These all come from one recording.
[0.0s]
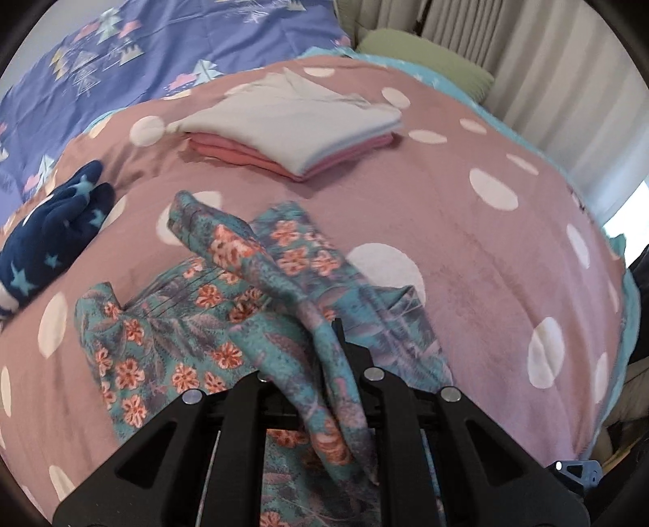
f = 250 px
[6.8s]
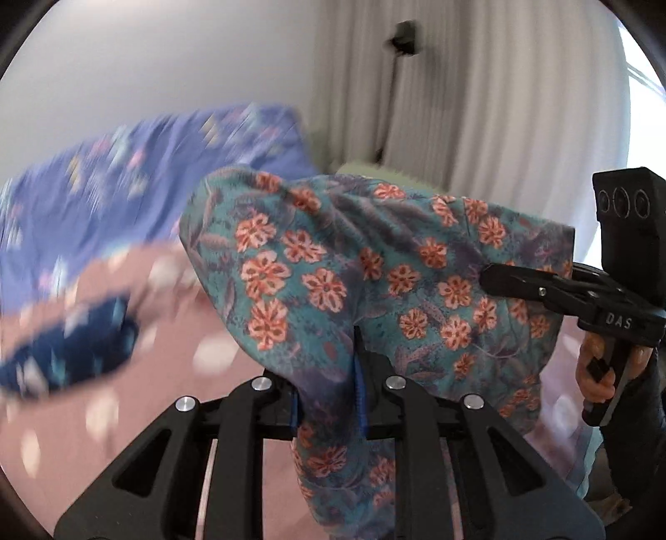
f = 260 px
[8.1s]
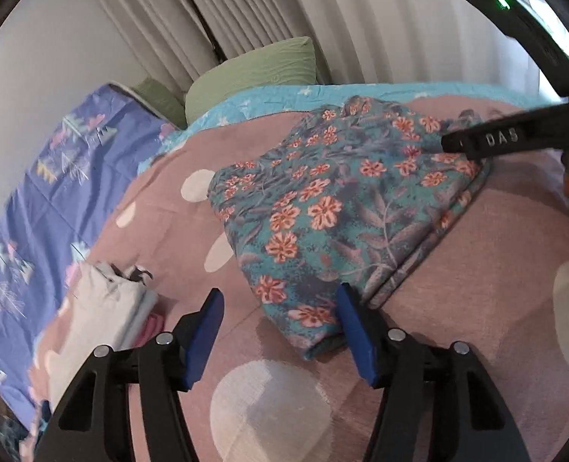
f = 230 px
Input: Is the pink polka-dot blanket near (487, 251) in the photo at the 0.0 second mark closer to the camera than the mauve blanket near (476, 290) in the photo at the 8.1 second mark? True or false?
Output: false
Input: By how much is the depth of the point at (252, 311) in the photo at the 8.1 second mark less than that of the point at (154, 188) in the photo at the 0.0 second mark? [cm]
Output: 12.1 centimetres
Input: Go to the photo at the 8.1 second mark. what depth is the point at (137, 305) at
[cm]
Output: 18.1 centimetres
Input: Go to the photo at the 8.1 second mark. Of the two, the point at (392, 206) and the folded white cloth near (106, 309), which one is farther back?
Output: the folded white cloth near (106, 309)
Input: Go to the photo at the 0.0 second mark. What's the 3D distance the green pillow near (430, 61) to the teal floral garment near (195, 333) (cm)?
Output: 99.5 centimetres
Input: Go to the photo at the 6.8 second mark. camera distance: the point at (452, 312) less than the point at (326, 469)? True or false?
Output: false
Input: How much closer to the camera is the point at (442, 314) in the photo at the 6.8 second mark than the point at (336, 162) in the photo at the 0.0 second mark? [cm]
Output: 11.1 centimetres
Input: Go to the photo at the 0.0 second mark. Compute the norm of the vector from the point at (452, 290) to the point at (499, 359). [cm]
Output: 7.1 centimetres
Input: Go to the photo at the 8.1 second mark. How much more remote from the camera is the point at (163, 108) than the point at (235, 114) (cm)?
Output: 35.3 centimetres
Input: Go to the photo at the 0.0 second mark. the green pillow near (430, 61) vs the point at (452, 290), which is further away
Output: the green pillow near (430, 61)
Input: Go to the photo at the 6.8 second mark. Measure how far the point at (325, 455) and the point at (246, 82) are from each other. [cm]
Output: 144.7 centimetres
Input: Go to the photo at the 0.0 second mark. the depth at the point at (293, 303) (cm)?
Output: 8.7 centimetres
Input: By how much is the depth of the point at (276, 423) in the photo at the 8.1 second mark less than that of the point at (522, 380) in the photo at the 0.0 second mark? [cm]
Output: 6.5 centimetres
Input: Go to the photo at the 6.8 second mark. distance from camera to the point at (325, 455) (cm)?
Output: 9.1 centimetres
